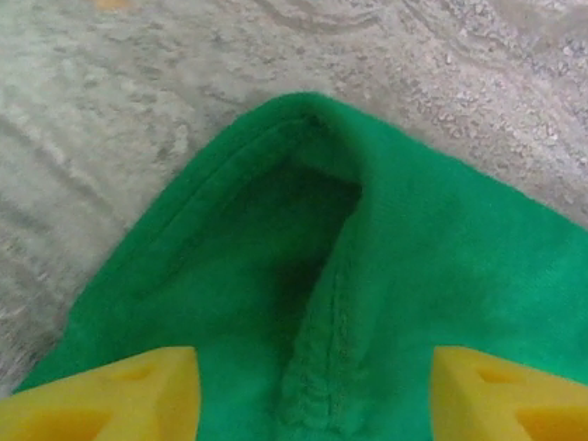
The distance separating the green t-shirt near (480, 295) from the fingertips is 5 cm.
